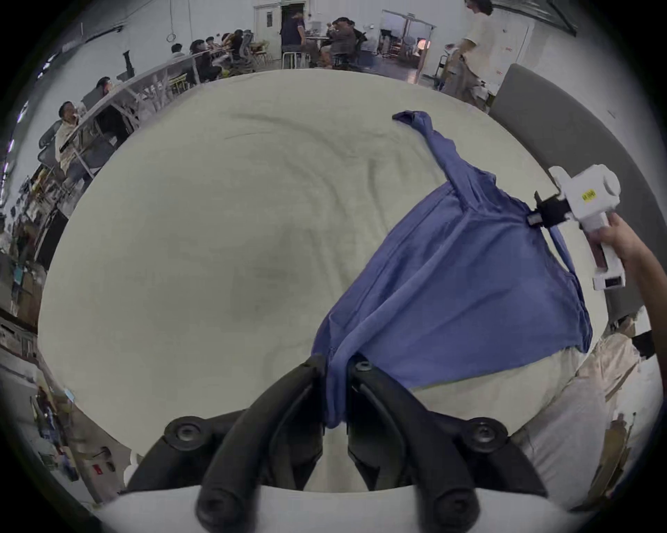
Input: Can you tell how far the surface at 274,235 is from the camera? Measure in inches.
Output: 8.6
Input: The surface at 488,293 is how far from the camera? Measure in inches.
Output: 6.6
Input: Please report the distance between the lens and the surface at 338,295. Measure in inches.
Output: 7.6
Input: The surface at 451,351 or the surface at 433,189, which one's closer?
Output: surface at 451,351
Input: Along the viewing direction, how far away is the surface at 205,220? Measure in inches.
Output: 8.7
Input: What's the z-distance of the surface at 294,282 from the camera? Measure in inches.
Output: 7.7
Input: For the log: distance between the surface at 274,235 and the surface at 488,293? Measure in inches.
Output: 9.6
